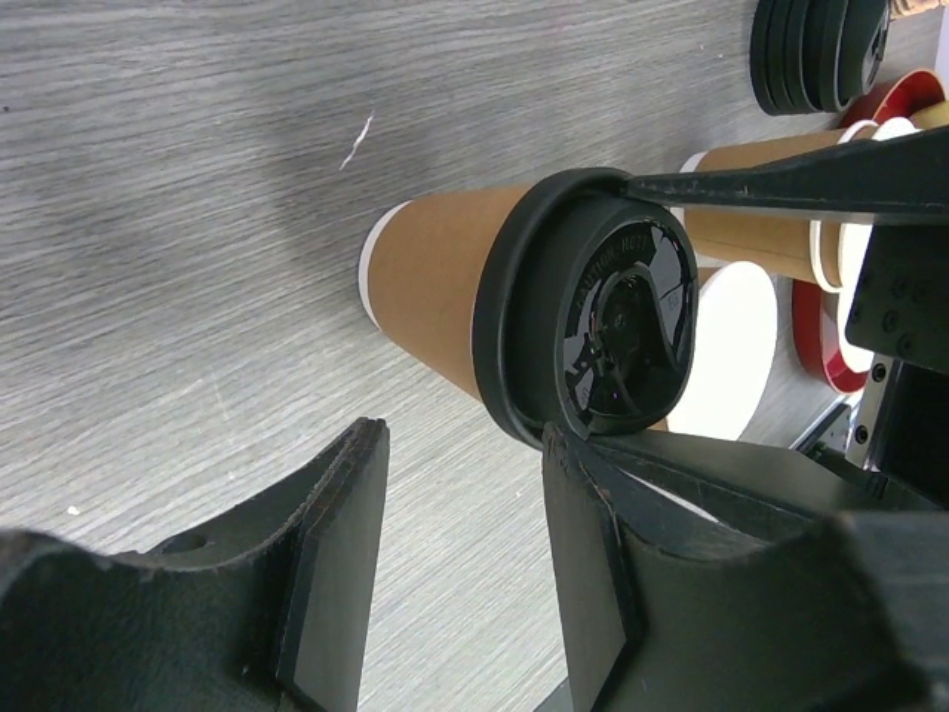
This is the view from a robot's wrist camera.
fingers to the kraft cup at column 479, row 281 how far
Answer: 4.0 centimeters from the fingertips.
